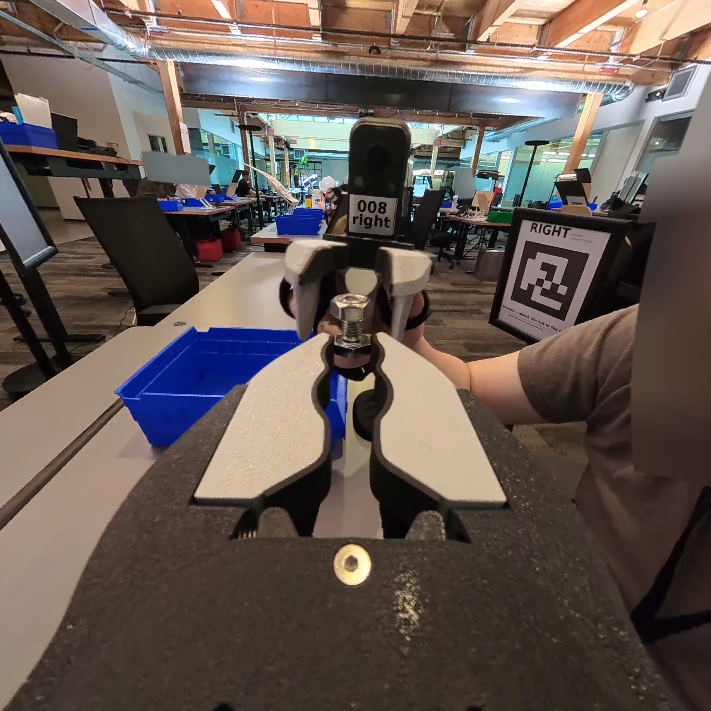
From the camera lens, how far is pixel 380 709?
0.04 metres

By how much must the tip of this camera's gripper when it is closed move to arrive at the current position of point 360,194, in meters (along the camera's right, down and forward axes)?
(0.004, -0.121, 0.095)

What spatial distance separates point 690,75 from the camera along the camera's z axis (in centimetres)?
453.8

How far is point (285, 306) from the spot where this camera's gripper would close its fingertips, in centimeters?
8.5

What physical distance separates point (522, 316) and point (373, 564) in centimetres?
86.4

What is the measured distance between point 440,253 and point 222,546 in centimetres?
533.0

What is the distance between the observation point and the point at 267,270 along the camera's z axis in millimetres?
1484

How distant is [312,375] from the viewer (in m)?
0.10

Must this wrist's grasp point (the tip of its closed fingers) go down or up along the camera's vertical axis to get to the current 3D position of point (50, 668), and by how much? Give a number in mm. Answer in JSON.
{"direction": "down", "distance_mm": 52}

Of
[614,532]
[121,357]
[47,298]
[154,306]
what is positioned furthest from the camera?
[47,298]

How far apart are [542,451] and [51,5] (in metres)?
6.23

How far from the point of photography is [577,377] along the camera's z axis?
0.34 m

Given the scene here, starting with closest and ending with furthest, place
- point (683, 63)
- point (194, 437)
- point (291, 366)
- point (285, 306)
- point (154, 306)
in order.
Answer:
point (194, 437) < point (291, 366) < point (285, 306) < point (154, 306) < point (683, 63)

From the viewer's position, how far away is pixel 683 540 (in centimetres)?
25.0

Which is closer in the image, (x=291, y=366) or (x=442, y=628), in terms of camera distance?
(x=442, y=628)

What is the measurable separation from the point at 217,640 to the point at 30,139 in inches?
101.35

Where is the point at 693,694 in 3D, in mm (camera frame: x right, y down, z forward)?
(264, 264, 233)

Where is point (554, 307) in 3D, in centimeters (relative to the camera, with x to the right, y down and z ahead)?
(46.6, -11.3, 69.9)

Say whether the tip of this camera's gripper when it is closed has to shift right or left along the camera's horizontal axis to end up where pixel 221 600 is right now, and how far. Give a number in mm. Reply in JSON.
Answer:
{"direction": "left", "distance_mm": 19}

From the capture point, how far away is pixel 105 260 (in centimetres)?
415.0

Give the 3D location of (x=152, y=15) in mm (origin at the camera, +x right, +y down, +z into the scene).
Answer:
(-2775, -4638, 4068)

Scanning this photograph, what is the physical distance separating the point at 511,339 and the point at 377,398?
2.73m

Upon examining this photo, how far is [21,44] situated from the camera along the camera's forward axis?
15.769 ft

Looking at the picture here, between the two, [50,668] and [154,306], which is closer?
[50,668]

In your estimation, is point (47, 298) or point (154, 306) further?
point (47, 298)

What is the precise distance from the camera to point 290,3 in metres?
4.11

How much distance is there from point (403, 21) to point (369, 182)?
5.83 metres
